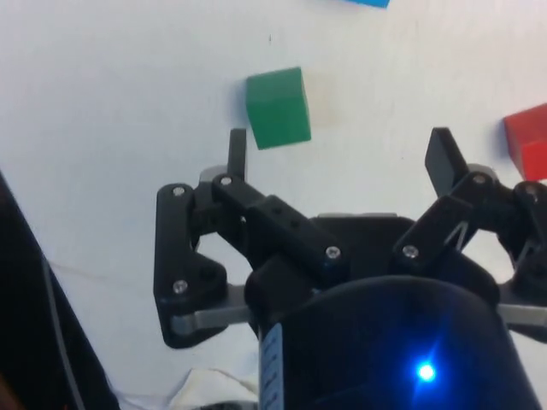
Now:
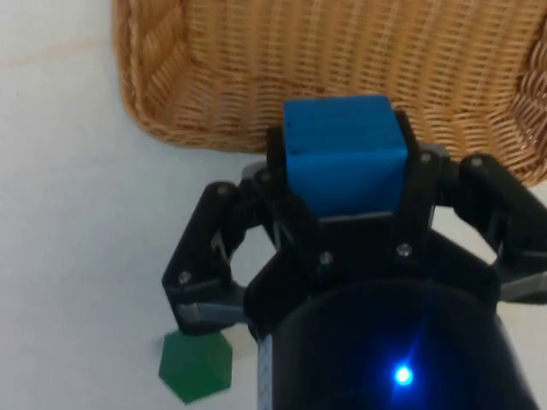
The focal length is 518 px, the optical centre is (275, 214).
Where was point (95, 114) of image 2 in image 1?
out of view
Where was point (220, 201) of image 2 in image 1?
moved
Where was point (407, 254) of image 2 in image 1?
moved
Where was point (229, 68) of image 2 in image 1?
out of view
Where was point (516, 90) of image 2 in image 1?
out of view
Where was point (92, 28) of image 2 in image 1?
out of view
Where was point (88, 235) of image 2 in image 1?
out of view
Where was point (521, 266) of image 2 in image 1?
moved
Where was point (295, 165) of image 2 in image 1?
out of view
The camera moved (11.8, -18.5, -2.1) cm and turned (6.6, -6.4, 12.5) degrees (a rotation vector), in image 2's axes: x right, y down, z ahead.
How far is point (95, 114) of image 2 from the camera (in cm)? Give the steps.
In image 1: out of view, so can't triangulate
Depth: about 38.1 cm
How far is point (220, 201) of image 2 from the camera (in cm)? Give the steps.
In image 1: it moved, so can't triangulate
Depth: about 17.8 cm
